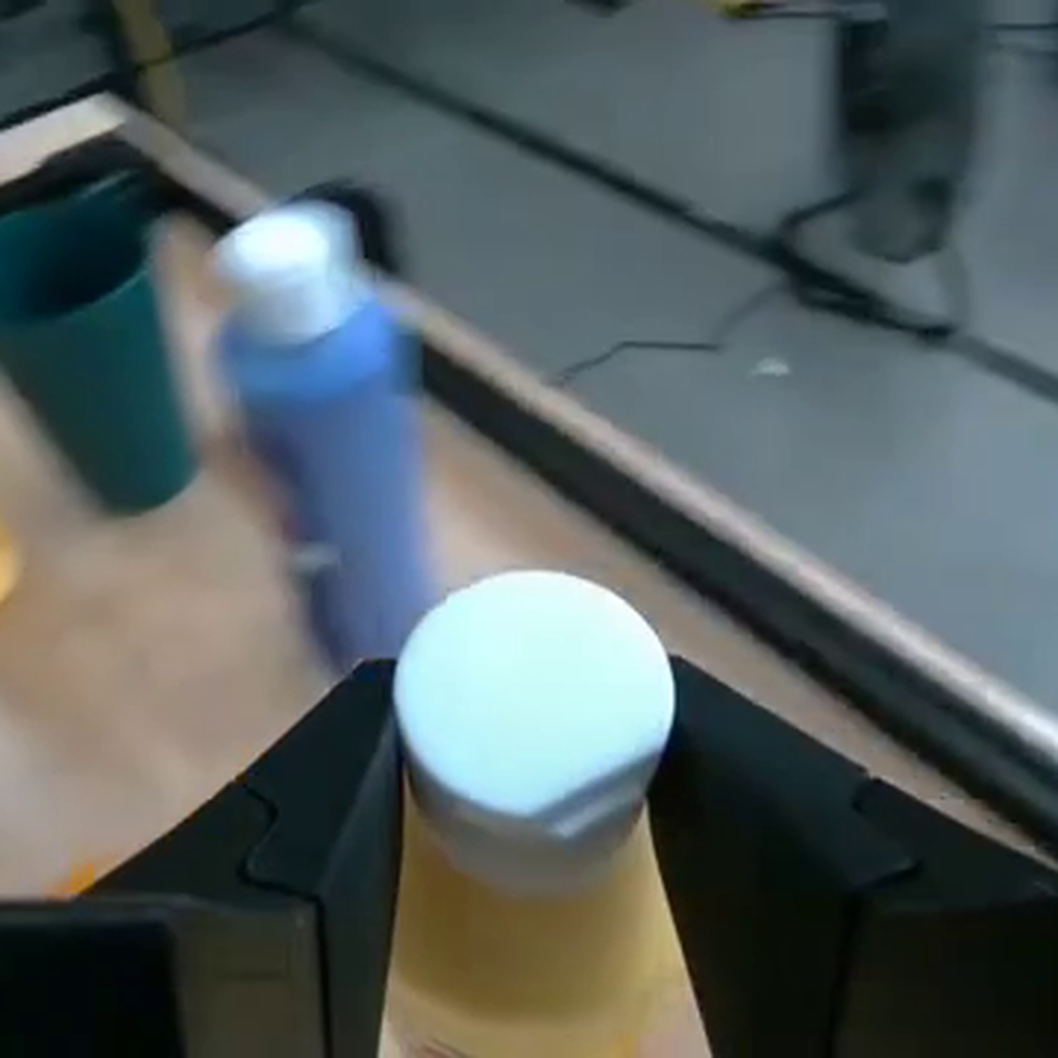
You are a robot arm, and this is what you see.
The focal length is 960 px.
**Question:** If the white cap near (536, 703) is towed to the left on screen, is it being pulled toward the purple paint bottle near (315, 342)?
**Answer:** yes

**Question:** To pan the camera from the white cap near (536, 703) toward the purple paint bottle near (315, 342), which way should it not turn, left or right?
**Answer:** right

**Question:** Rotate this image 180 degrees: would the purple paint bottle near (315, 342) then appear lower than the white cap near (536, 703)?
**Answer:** yes

